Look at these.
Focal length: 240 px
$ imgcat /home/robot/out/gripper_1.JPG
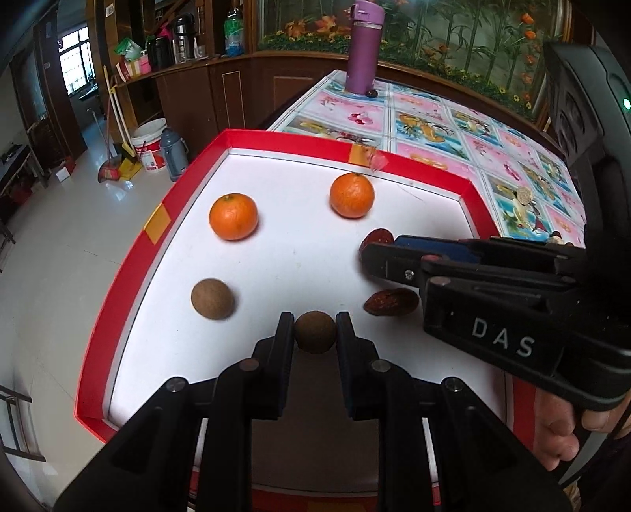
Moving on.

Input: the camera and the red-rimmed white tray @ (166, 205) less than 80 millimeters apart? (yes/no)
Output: No.
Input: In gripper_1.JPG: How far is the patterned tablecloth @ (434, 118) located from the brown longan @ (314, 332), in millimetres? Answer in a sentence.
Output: A string stretched from the patterned tablecloth @ (434, 118) to the brown longan @ (314, 332) would measure 484 millimeters.
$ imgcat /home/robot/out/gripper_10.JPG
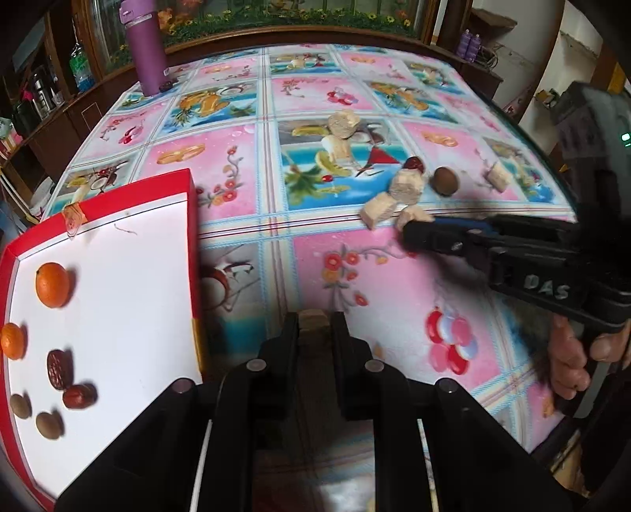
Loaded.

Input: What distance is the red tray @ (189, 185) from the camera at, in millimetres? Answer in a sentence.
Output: From the viewpoint of this photo, the red tray @ (189, 185) is 141 millimeters away.
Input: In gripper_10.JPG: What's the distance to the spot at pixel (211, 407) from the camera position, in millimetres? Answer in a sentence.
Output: The camera sees the spot at pixel (211, 407) at a depth of 61 millimeters.
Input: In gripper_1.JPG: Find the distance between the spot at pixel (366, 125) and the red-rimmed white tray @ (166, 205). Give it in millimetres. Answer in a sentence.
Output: Taking depth into account, the spot at pixel (366, 125) and the red-rimmed white tray @ (166, 205) are 300 millimeters apart.
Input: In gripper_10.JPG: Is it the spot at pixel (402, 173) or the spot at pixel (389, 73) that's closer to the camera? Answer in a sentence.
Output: When the spot at pixel (402, 173) and the spot at pixel (389, 73) are compared by distance to the camera, the closer is the spot at pixel (402, 173).
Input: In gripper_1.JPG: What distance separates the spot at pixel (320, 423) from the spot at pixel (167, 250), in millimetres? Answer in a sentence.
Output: In the real scene, the spot at pixel (320, 423) and the spot at pixel (167, 250) are separated by 147 millimeters, point to point.
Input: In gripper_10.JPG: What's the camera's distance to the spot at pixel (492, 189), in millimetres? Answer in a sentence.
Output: Relative to the camera, the spot at pixel (492, 189) sits at a depth of 203 millimeters.
